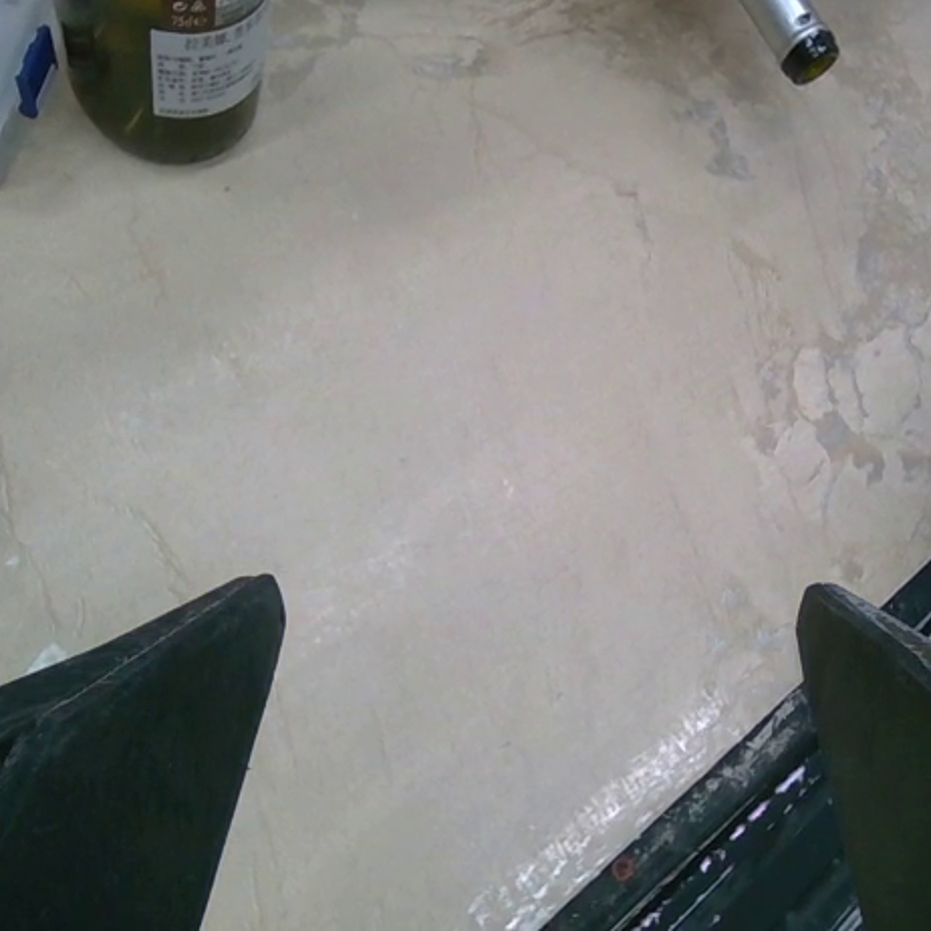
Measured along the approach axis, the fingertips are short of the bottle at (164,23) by 22.4 centimeters.
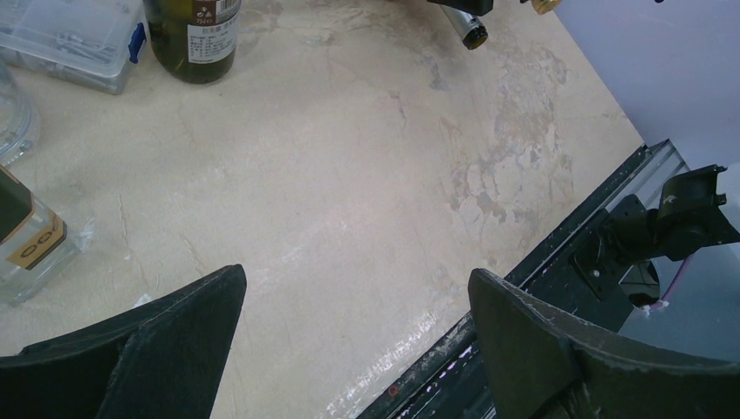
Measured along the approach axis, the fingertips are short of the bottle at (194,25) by 22.4 centimeters.
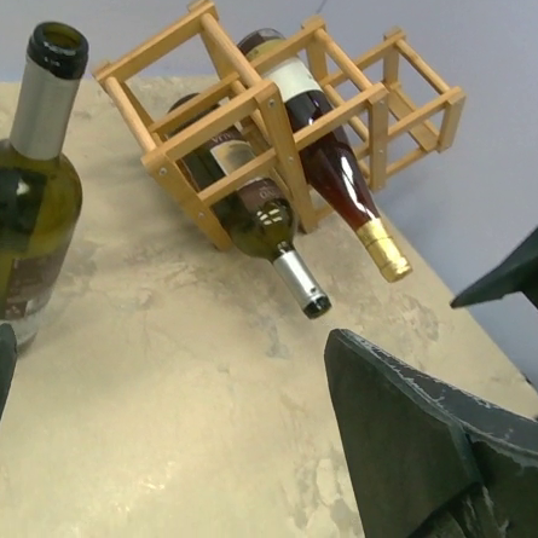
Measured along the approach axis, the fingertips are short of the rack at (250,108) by 29.4 centimeters.
